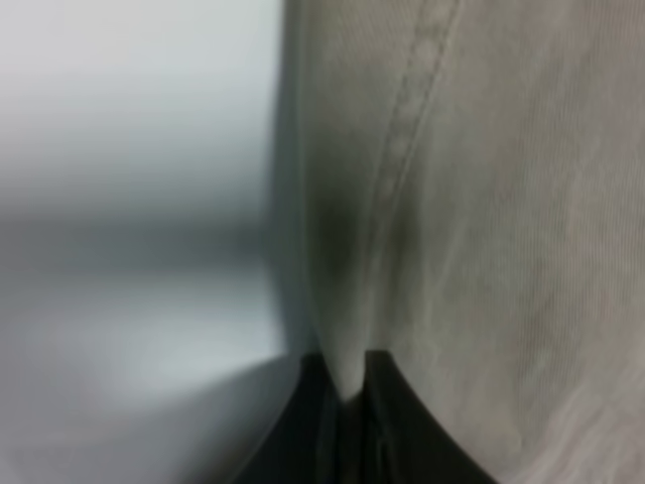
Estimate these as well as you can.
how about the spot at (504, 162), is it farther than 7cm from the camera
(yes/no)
Yes
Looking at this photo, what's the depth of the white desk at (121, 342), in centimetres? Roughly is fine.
11cm
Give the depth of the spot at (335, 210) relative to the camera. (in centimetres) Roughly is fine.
10cm
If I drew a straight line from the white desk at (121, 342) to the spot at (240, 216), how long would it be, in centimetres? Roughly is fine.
3cm
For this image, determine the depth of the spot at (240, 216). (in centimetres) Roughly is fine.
10cm
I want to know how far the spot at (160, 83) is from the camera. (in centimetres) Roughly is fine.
9cm
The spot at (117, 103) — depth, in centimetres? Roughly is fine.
9cm
